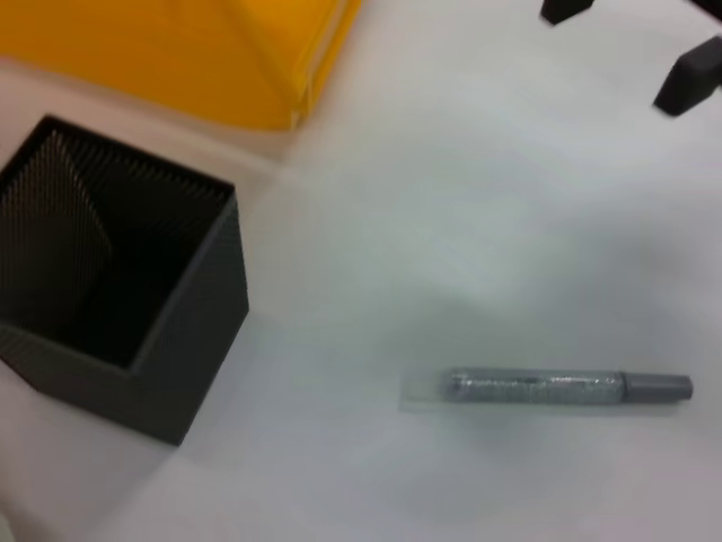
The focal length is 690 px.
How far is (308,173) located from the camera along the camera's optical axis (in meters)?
0.363

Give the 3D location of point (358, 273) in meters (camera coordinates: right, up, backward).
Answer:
(0.002, 0.000, -0.339)

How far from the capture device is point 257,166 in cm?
36.3

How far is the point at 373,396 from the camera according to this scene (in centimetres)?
31.1

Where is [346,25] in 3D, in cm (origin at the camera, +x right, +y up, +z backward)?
(-0.4, 13.7, -37.9)

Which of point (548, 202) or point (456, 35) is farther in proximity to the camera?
point (456, 35)

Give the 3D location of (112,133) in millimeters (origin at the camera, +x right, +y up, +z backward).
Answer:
(-127, 74, -364)

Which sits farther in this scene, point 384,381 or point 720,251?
point 720,251

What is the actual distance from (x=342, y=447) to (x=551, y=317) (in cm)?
12.0

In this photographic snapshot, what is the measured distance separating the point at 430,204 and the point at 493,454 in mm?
131

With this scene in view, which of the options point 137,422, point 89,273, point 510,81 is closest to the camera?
point 137,422

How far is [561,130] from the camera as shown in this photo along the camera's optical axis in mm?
391

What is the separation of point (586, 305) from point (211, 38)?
216 mm

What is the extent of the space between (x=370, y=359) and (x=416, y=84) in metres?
0.176

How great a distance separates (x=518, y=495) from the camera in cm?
29.7

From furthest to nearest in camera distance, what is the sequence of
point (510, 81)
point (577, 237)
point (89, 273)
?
1. point (510, 81)
2. point (577, 237)
3. point (89, 273)

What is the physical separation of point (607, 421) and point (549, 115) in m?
0.178

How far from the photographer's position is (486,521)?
29.1 centimetres

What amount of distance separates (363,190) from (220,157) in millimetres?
78

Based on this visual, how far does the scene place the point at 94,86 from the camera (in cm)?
37.6

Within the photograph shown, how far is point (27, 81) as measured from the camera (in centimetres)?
37.7

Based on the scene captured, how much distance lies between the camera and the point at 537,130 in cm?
39.0

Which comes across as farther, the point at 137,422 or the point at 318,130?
the point at 318,130
